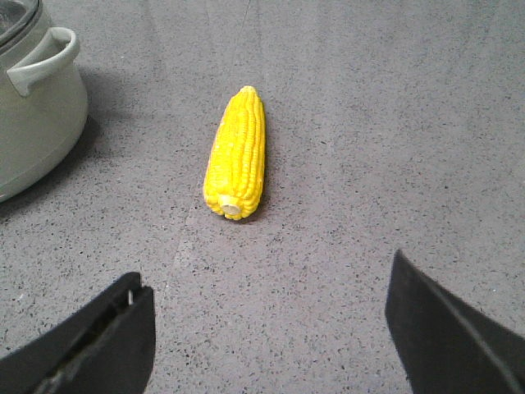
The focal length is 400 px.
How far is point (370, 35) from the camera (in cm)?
58.4
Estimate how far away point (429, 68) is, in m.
0.520
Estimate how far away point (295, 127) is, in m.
0.452
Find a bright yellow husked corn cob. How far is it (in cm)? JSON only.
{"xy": [232, 189], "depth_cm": 33.6}
